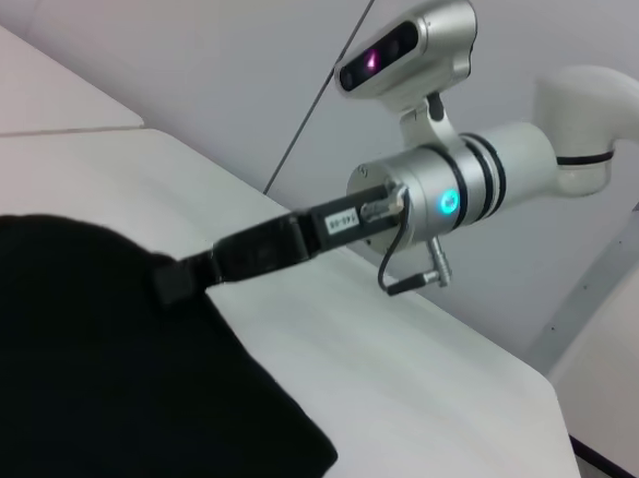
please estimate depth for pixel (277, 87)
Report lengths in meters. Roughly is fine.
Depth: 0.84 meters.
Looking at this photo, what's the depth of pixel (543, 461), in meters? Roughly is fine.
0.58 meters, roughly.
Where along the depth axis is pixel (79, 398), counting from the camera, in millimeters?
About 328 millimeters from the camera.
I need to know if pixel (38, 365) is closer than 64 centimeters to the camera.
Yes
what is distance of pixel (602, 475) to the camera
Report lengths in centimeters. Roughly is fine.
259 centimeters.
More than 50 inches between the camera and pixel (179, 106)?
No
